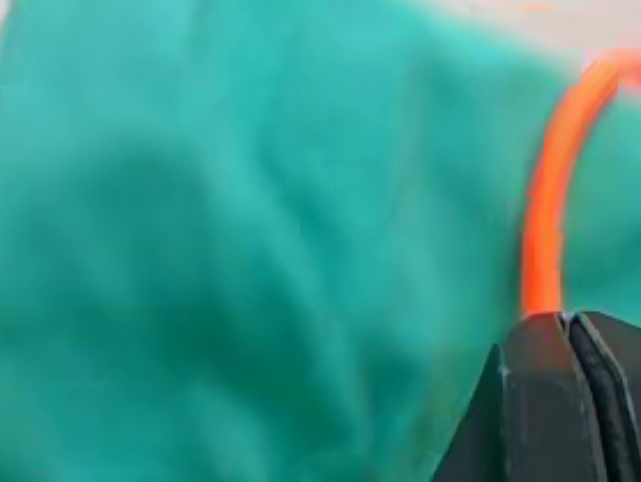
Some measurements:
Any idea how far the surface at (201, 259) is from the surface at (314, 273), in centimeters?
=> 1.3 cm.
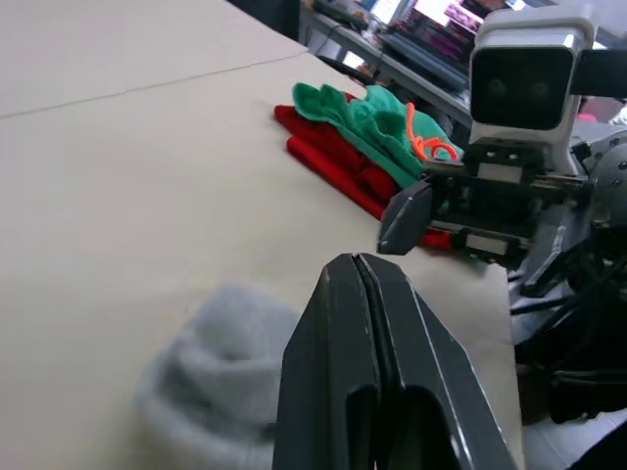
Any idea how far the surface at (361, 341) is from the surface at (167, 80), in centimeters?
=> 35.1 cm.
